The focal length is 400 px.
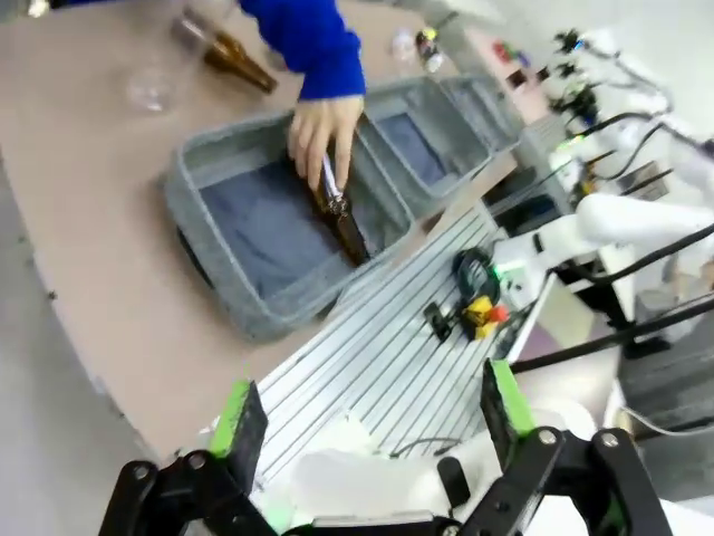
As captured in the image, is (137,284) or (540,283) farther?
(540,283)

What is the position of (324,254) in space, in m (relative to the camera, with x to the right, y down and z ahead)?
(-0.045, -0.027, 0.549)

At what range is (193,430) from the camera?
1.202 ft

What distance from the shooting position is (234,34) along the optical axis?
0.583m

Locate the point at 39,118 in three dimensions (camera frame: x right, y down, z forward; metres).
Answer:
(-0.371, -0.182, 0.343)

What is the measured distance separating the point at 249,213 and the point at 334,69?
20.8cm

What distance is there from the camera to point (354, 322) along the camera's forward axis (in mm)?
728

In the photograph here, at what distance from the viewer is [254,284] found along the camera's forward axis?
18.34 inches

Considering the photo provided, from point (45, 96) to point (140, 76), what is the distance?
138mm

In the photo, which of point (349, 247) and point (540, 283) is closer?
point (349, 247)

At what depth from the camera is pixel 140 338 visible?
0.365 meters

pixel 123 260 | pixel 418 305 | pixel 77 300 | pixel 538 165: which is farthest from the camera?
pixel 538 165

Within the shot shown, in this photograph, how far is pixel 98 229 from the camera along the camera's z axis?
0.367 metres

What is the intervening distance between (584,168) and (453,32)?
213.5 cm

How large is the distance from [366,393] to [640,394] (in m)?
3.621

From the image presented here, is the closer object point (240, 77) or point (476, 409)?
point (240, 77)

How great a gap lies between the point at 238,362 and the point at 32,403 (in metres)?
0.806

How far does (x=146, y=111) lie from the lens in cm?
44.2

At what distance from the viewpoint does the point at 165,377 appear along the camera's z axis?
0.368 m

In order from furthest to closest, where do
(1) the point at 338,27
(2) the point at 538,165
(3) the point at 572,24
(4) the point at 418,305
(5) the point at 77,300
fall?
(3) the point at 572,24, (2) the point at 538,165, (4) the point at 418,305, (1) the point at 338,27, (5) the point at 77,300

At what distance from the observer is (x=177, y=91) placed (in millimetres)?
479

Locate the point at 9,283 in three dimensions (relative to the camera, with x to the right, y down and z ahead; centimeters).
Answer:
(-94.1, 2.4, 80.5)

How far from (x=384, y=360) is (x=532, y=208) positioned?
2065 millimetres
